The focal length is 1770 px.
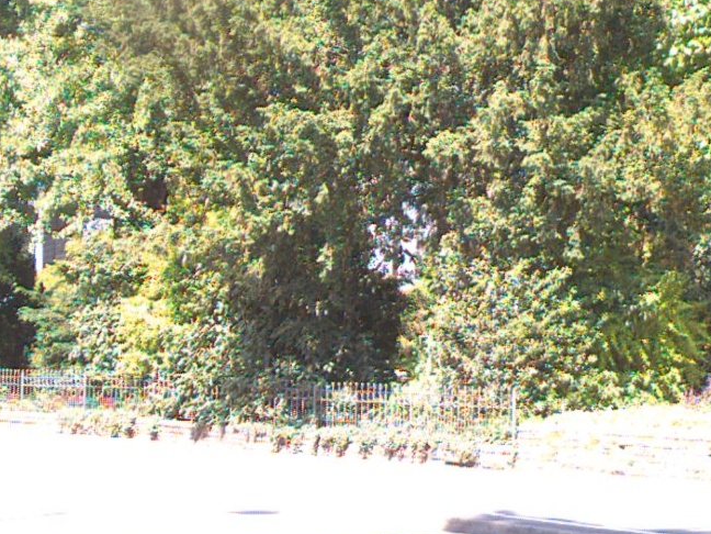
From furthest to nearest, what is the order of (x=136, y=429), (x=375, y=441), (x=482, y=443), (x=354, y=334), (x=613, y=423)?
(x=136, y=429), (x=354, y=334), (x=375, y=441), (x=482, y=443), (x=613, y=423)

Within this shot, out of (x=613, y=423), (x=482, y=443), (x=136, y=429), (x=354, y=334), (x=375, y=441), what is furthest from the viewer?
(x=136, y=429)

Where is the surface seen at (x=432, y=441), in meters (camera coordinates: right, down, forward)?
(1.01, 2.18, 23.12)

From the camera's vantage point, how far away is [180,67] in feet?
77.4

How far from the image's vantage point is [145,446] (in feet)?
86.9

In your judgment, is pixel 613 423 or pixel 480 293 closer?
pixel 613 423

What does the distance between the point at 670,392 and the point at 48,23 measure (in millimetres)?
12515

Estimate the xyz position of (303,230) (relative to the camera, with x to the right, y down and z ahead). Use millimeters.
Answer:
(-776, -529, 26915)

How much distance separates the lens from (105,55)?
2578 cm

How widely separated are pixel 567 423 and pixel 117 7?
9.19m

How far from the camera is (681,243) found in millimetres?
25969

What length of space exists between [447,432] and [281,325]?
162 inches

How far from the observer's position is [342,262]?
25212 millimetres

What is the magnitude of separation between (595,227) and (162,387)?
828 centimetres

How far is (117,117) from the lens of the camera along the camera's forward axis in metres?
30.1

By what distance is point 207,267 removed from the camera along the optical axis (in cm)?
2807

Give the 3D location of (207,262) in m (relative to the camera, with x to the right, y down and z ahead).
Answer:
(-2.33, -0.07, 28.26)

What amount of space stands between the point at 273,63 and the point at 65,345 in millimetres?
9124

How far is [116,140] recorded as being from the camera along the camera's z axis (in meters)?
30.0

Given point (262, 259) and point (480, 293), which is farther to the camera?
point (262, 259)

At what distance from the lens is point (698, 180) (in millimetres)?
23658

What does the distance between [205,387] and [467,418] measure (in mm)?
5438

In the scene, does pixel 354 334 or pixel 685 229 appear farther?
pixel 354 334
